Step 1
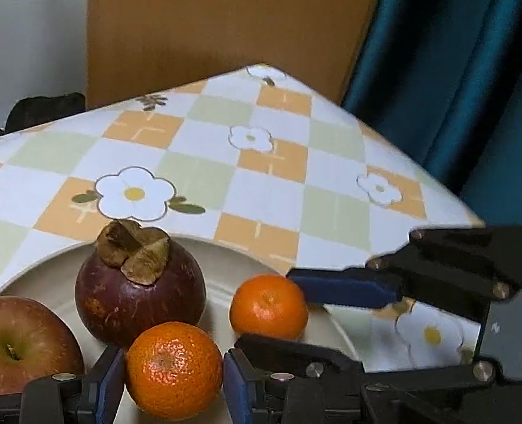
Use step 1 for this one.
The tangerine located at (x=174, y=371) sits 13 cm from the camera.
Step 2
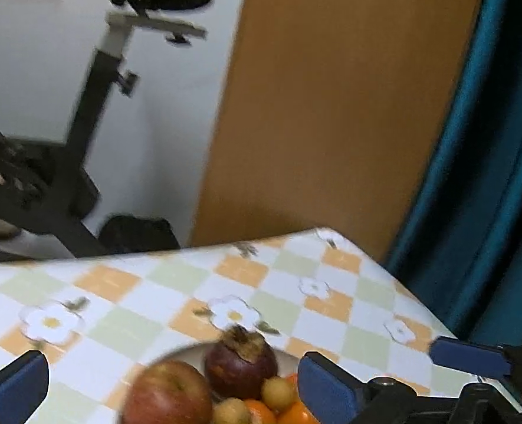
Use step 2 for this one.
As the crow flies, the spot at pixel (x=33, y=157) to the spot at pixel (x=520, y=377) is 99 cm.
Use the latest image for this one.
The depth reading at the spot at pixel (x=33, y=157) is 91 cm.
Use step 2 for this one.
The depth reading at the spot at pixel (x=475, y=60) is 54 cm.
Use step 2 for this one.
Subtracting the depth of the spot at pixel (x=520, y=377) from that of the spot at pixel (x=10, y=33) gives 79 cm.
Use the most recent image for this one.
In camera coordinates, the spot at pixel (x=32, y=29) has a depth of 100 cm.
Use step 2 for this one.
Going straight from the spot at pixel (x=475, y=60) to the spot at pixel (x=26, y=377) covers 63 cm.
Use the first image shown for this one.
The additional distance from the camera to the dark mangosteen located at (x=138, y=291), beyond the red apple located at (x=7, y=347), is 4 cm.
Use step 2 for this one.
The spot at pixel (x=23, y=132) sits 112 cm from the camera.
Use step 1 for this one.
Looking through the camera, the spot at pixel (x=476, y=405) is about 12 cm away.
